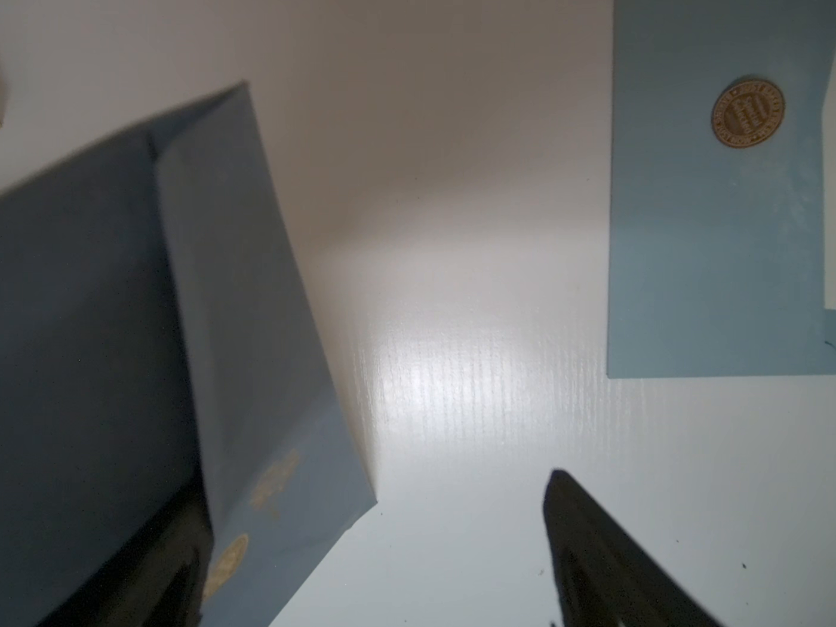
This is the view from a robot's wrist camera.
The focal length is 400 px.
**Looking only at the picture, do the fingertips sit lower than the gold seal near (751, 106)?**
Yes.

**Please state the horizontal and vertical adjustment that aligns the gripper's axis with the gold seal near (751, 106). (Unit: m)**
Go 0.16m to the right and 0.07m up.

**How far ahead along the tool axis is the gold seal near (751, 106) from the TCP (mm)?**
126mm more.

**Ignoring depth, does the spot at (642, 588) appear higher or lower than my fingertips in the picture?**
In the picture, the spot at (642, 588) appears lower than the fingertips.

